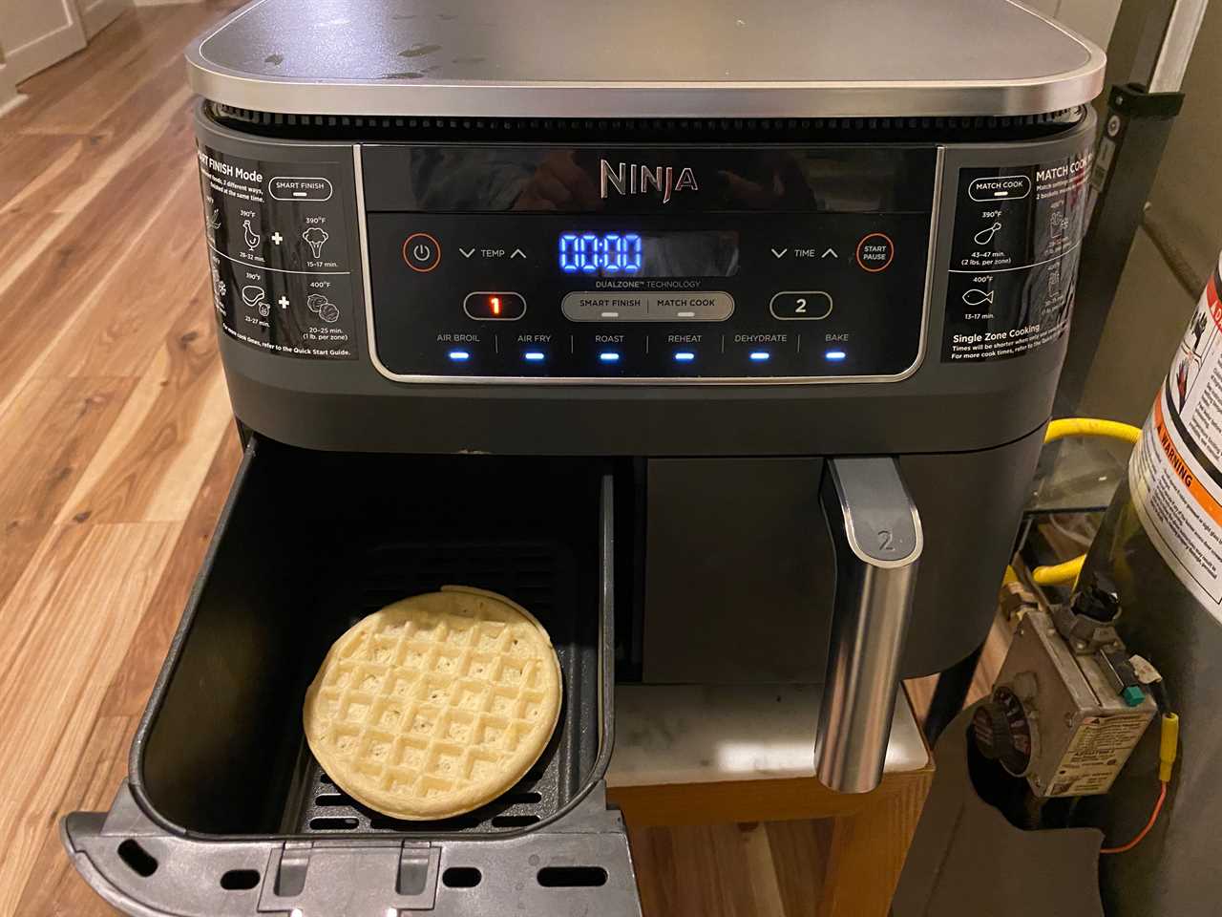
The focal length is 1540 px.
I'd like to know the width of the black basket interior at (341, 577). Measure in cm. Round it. Around 19 centimeters
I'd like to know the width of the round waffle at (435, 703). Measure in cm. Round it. Around 11 centimeters
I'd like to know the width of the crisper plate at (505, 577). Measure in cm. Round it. Around 14 centimeters
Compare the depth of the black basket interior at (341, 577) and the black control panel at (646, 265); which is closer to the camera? The black control panel
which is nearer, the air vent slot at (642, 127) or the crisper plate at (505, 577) The air vent slot
